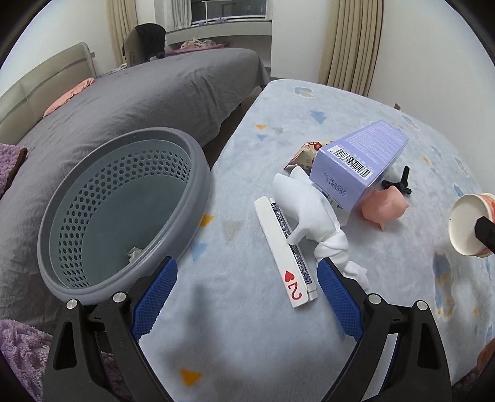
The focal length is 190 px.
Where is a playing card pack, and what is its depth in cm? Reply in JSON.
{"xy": [288, 250], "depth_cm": 12.8}
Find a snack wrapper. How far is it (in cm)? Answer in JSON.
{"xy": [305, 151], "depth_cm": 17.3}
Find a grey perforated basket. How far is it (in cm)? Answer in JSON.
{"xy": [198, 173], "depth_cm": 17.4}
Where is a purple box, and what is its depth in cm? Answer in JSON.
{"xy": [359, 161], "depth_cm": 11.7}
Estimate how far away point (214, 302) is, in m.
0.124
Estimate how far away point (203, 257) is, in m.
0.146
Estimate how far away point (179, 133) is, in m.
0.225
